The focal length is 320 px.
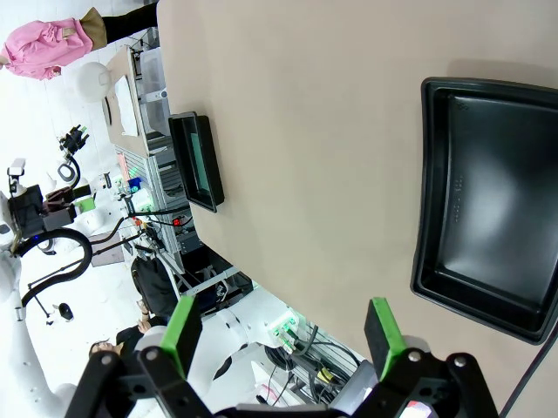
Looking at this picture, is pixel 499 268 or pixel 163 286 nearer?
pixel 499 268

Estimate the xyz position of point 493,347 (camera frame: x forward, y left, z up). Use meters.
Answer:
(0.241, -0.216, -0.131)

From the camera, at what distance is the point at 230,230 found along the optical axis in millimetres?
617

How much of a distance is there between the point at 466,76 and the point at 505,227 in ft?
0.407

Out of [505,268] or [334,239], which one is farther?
[334,239]

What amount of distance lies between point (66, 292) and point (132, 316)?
0.752m

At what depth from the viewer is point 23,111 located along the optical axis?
196.4cm

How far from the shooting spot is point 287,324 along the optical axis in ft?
2.612

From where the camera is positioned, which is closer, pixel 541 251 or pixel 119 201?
pixel 541 251

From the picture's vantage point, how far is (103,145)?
2.574 metres

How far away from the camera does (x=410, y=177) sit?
268 mm

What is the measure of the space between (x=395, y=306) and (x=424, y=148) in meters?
0.201

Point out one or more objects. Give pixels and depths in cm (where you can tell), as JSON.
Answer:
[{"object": "bare tray", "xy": [437, 218], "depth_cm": 24.2}, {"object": "loaded tray", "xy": [198, 161]}]

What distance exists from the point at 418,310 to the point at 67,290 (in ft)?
10.098

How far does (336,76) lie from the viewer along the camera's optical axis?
0.288m

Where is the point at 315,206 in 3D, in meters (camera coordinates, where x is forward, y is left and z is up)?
(0.388, -0.045, 0.014)

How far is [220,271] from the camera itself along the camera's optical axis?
2.613 metres

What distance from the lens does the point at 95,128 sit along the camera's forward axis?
98.04 inches
